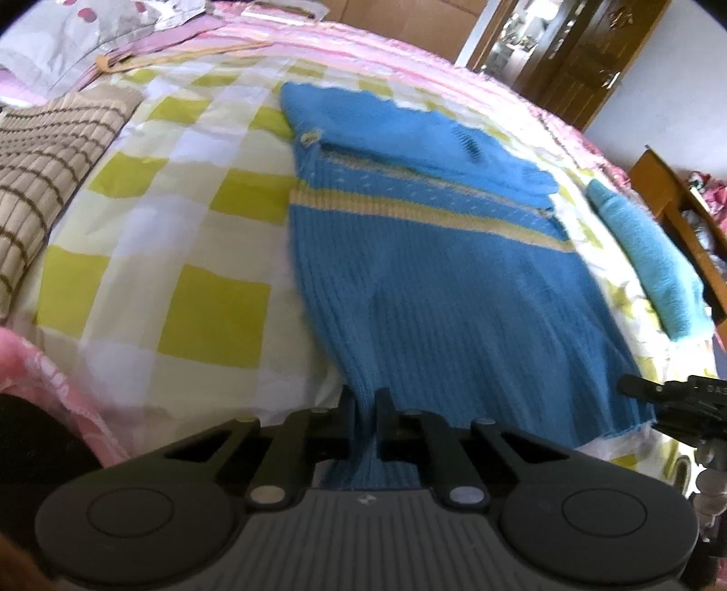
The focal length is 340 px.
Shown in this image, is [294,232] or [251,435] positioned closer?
[251,435]

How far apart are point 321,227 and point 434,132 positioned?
0.224 metres

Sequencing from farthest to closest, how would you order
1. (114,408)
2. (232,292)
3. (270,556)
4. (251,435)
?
1. (232,292)
2. (114,408)
3. (251,435)
4. (270,556)

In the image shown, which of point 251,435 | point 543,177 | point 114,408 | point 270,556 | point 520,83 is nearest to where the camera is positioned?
point 270,556

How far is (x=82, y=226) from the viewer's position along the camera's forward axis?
0.166 metres

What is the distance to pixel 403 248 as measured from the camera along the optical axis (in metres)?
0.241

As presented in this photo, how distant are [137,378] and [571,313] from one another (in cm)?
32.8

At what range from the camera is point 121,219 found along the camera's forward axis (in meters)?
0.180

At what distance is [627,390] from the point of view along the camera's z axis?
0.213m

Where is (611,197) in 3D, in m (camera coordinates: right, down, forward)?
(0.423, -0.204, 0.445)

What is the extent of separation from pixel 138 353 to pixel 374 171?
0.238 metres

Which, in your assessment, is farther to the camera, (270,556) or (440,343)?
(440,343)

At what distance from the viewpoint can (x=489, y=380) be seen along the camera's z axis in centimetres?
20.0

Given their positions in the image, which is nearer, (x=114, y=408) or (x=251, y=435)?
(x=251, y=435)

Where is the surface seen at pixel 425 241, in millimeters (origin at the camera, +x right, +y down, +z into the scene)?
(45, -57, 254)

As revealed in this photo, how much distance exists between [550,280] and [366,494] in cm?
29.5

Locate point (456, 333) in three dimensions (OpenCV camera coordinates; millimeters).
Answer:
(58, 12, 213)

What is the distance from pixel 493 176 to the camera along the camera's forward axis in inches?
13.46

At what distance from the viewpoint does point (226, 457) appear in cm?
7.0

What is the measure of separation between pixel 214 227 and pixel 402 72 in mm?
672

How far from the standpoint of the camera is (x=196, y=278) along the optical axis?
18.0 cm

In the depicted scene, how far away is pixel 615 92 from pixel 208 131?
289.7 cm

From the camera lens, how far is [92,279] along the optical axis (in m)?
0.153
